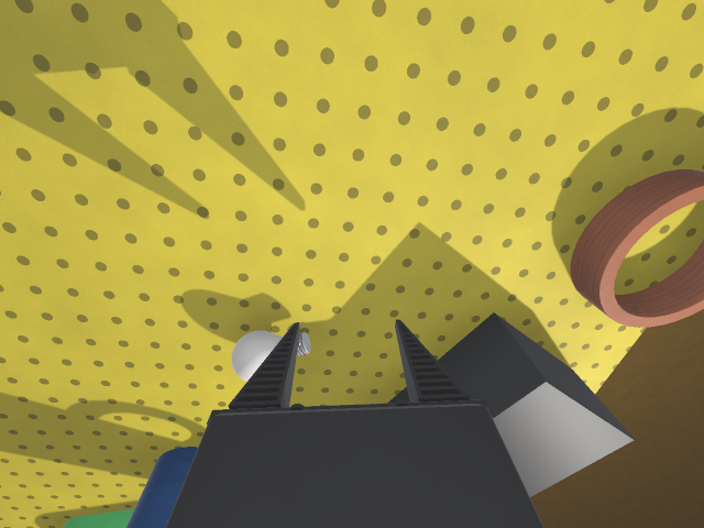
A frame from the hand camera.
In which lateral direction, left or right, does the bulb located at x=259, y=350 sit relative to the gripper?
Left, that's it.
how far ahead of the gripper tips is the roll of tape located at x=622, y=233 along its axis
About 2.5 cm, forward only.
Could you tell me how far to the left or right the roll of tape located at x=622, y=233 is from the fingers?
Something like 14.5 cm right.
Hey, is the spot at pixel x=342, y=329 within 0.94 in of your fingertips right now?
No
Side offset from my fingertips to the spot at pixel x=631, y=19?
Best guess: 12.5 cm right.
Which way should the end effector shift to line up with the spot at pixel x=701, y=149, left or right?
Right.
